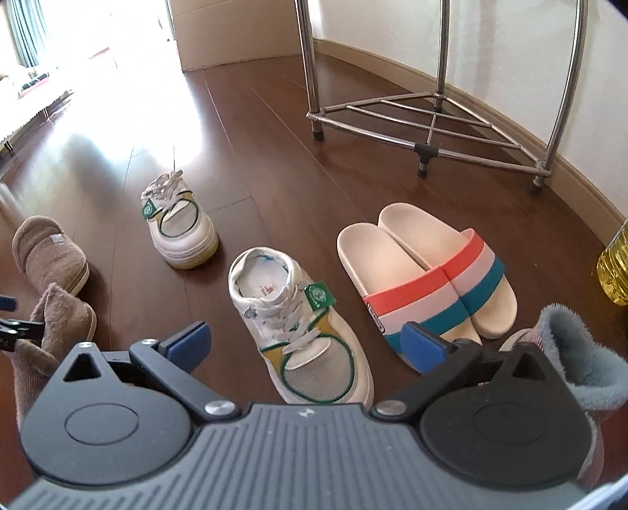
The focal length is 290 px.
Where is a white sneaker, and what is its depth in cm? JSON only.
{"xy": [314, 358], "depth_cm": 25.9}
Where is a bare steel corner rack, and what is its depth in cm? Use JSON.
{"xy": [541, 167], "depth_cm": 42.9}
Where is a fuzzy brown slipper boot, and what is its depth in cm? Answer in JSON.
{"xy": [68, 317], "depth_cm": 30.4}
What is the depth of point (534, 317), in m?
0.31
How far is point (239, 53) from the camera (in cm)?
115.2
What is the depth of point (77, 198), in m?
0.63
